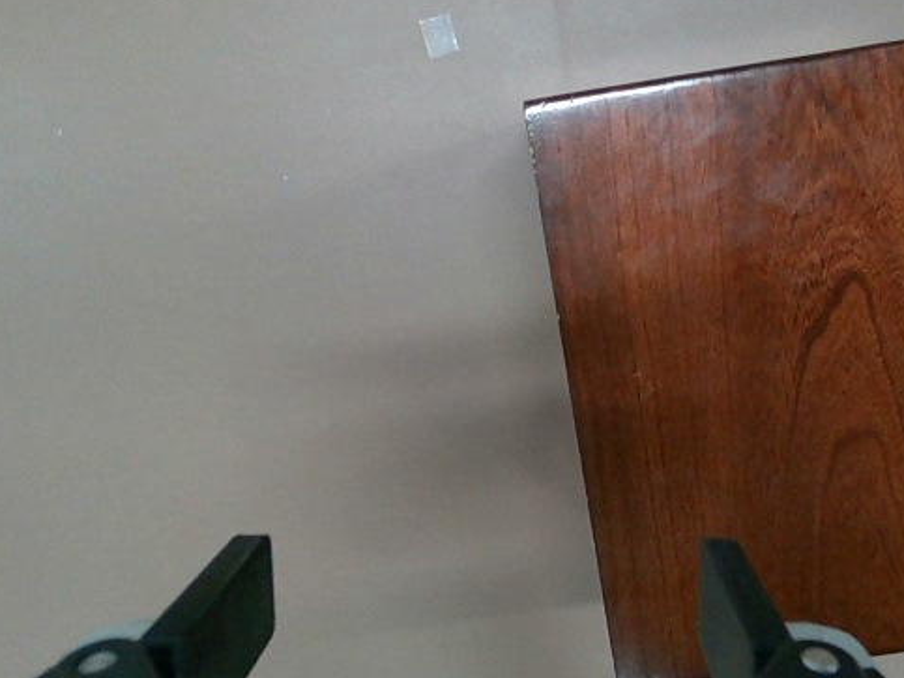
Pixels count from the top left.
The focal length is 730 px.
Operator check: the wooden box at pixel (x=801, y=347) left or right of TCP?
right
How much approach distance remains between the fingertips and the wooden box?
approx. 22.4 centimeters
